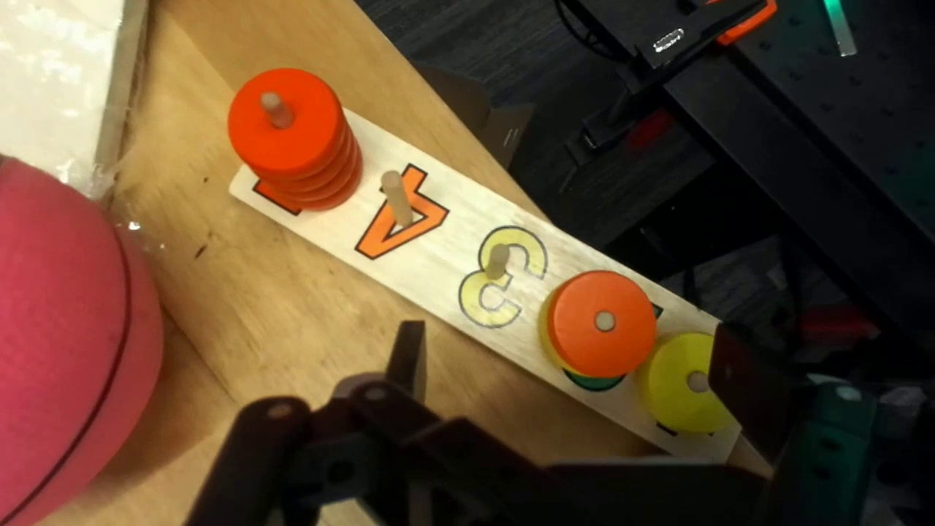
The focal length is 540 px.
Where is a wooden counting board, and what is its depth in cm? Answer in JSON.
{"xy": [434, 269], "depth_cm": 20.6}
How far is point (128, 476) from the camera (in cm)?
20.2
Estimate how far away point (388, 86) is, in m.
0.232
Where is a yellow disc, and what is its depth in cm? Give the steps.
Location: (678, 380)
Opposite edges: (670, 336), (693, 433)
Apparent size = √((693 − 670)² + (433 − 336)²) = 100 px
True size ≈ 3.4 cm
Depth = focal length × true size / apparent size = 540 × 3.4 / 100 = 18.4 cm
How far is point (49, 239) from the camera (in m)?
0.136
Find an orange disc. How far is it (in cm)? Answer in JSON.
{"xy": [603, 348], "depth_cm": 18.0}
